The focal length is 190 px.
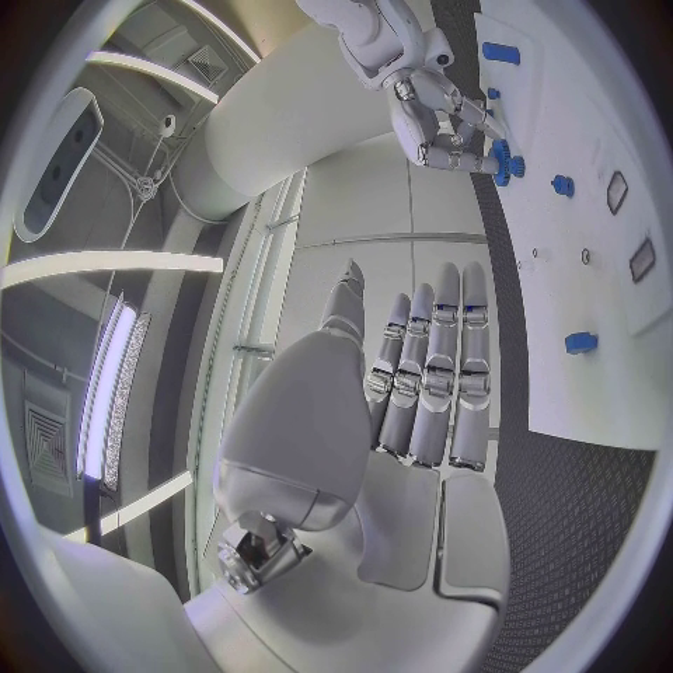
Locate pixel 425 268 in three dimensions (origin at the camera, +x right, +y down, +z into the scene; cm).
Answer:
(39.7, -25.7, 82.4)

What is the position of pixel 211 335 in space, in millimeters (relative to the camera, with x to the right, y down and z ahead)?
(-1060, -6, 1349)

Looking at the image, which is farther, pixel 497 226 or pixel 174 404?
pixel 174 404

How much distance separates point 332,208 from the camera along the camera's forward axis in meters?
1.039

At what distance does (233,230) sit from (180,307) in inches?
30.89

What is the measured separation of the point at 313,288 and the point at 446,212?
0.779 metres

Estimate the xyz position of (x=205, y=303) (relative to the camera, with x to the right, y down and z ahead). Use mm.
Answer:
(-1155, -227, 1379)

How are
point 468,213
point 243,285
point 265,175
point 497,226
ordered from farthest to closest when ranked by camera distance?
point 243,285
point 265,175
point 468,213
point 497,226

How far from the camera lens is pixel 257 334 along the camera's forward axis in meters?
1.456

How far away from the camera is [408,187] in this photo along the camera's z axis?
899 millimetres

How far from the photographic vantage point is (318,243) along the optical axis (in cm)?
103.5

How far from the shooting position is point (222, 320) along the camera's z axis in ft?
4.597

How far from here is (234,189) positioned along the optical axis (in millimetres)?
1158

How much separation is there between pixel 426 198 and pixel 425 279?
1.276 ft

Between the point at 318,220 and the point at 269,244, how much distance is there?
0.711 meters

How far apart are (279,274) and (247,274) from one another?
0.297 meters

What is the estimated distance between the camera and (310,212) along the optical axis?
1096 mm

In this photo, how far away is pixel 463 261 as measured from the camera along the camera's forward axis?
2.523 feet

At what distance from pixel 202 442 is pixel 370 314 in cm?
169.2

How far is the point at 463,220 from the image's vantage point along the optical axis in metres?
0.785

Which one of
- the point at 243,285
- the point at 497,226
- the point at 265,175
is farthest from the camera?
the point at 243,285
